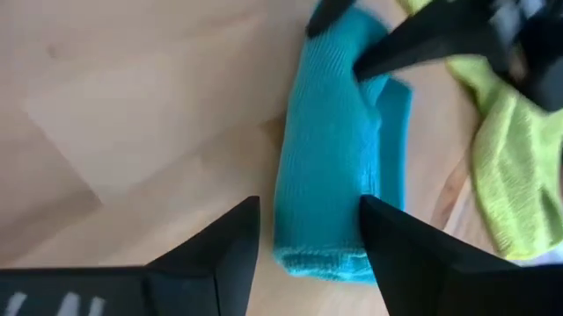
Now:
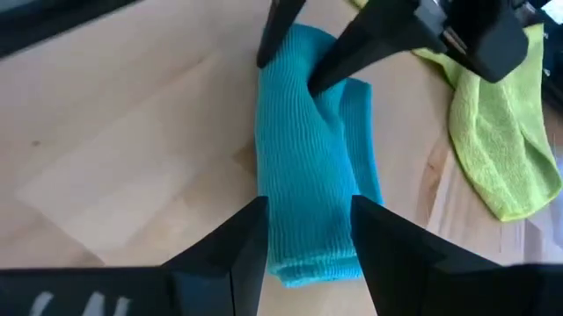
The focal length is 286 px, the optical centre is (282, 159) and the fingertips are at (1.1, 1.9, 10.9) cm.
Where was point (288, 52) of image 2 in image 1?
[341, 31]
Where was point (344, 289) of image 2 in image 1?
[345, 290]
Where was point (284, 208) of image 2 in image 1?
[305, 191]
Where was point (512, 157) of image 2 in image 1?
[526, 197]
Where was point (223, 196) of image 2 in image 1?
[242, 163]
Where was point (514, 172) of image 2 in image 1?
[525, 212]
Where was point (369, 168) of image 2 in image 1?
[396, 174]
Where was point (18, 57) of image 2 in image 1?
out of view
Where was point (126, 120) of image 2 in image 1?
[154, 58]
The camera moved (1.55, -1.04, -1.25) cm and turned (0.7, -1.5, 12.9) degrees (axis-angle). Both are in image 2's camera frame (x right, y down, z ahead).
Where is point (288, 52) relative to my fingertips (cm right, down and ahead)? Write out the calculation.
Match in image 1: (341, 31)
Lens distortion: small
Corrected for the turn = (341, 31) rotated by (-0.7, 1.5, -12.9) degrees = (319, 24)
Parallax in x = 319 - 288 = 31 px
Pixels from centre = 319 - 282 = 37 px
Depth = (focal length * move right - pixels from centre * move ahead) / parallax = (286 * 1.55 - 37 * (-1.25)) / 31 = (443.3 - (-46.25)) / 31 = 489.55 / 31 = 15.8 cm
Right of the camera = (x - centre x) * depth / focal length = (288 - 282) * 15.8 / 286 = 0.3 cm
Down from the camera = (y - centre y) * depth / focal length = (52 - 159) * 15.8 / 286 = -5.9 cm
From the fingertips = (right, down, depth) - fingertips = (0.3, -5.9, 15.8) - (1.1, 1.9, 10.9) = (-0.8, -7.8, 4.9) cm
If I closed now, would that point be between the fingertips? no
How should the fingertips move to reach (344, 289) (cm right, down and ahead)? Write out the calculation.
Match in image 1: (345, 290)
Lens distortion: small
Corrected for the turn = (345, 290) rotated by (-0.7, 1.5, -12.9) degrees = (382, 277)
Parallax in x = 382 - 344 = 38 px
Pixels from centre = 382 - 282 = 100 px
Depth = (focal length * move right - pixels from centre * move ahead) / parallax = (286 * 1.55 - 100 * (-1.25)) / 38 = (443.3 - (-125)) / 38 = 568.3 / 38 = 15.0 cm
Right of the camera = (x - centre x) * depth / focal length = (344 - 282) * 15.0 / 286 = 3.3 cm
Down from the camera = (y - centre y) * depth / focal length = (289 - 159) * 15.0 / 286 = 6.8 cm
From the fingertips = (right, down, depth) - fingertips = (3.3, 6.8, 15.0) - (1.1, 1.9, 10.9) = (2.2, 4.9, 4.1) cm
If I closed now, would that point be between the fingertips? no
